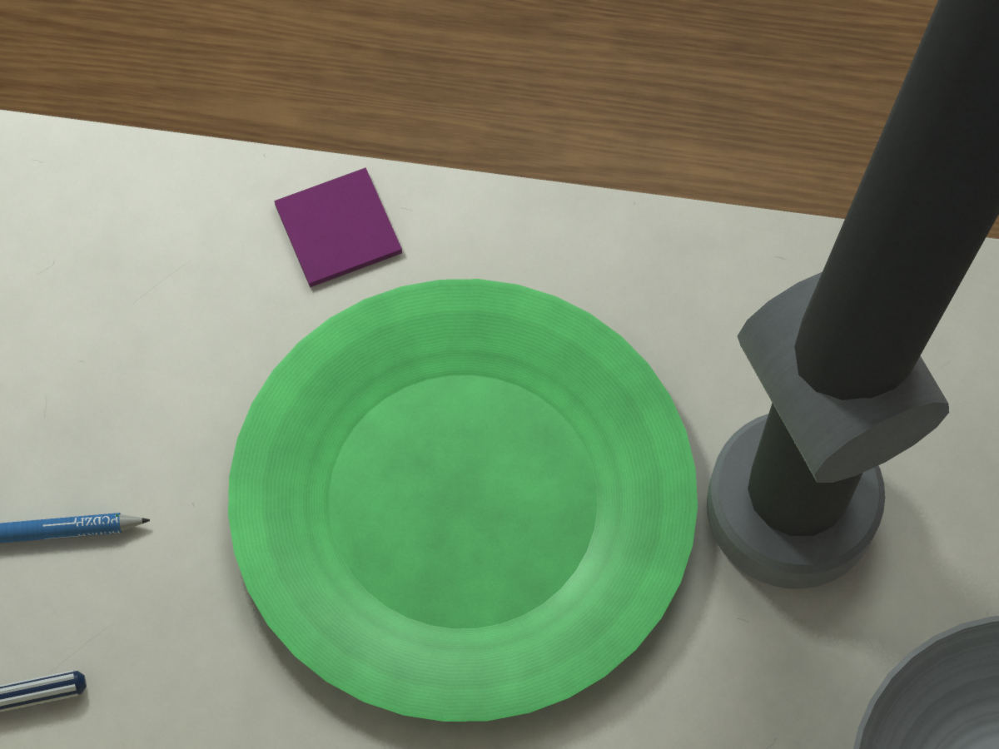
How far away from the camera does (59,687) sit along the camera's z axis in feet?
4.054

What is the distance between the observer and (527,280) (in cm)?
134.5

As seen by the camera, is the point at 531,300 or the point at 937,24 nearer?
the point at 937,24

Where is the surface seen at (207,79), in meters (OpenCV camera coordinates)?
(-0.275, -0.278, 2.149)

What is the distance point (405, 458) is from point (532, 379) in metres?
0.087

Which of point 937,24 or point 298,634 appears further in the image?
point 298,634

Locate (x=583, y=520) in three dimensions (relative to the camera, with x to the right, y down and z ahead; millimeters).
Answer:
(47, 82, 1284)

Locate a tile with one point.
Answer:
(338, 227)

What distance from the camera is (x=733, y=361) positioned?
132.6cm

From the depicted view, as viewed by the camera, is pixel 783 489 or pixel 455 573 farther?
pixel 455 573

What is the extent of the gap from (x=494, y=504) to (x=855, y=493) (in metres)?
0.201

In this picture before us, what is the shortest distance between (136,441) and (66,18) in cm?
96.9

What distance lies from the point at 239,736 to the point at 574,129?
101.0 cm

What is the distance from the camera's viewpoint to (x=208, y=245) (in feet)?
4.437

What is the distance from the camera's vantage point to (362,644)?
1248 millimetres

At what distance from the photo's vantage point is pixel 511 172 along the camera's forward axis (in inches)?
83.21

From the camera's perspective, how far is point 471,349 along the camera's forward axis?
1319mm

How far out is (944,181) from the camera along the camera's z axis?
0.877 metres
